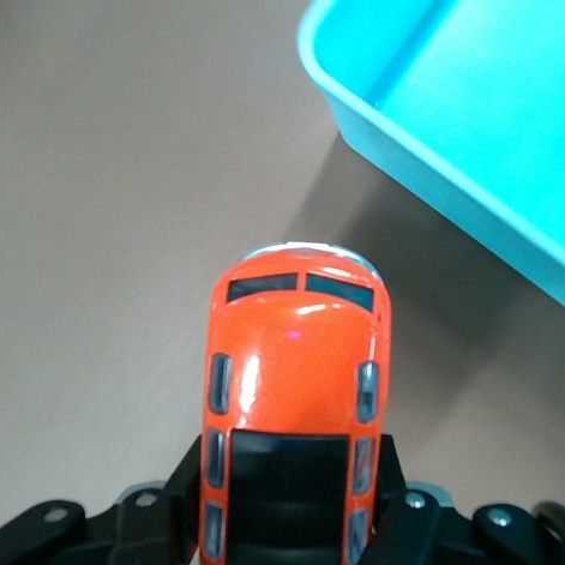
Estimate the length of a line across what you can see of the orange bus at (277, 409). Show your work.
Actual size ≈ 4.3 cm
Endpoints: (204, 407), (383, 414)
Apparent size = √((383 - 204)² + (414 - 407)²) = 179 px
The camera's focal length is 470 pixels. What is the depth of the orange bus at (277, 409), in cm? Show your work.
Distance from the camera = focal length · actual size / apparent size = 470 · 4.3 / 179 = 11.3 cm
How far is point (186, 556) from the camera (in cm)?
12.1
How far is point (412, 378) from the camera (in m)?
0.240
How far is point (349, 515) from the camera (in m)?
0.107
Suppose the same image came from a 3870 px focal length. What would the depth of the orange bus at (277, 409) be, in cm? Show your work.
Distance from the camera = focal length · actual size / apparent size = 3870 · 4.3 / 179 = 93.0 cm
